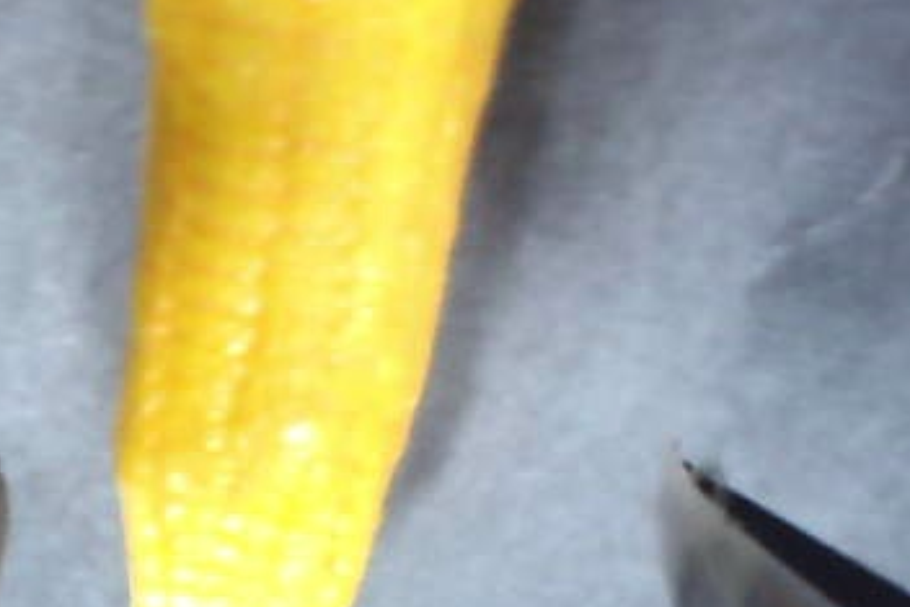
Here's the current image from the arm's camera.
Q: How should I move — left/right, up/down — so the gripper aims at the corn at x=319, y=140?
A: left: 0.3 cm, up: 4.1 cm
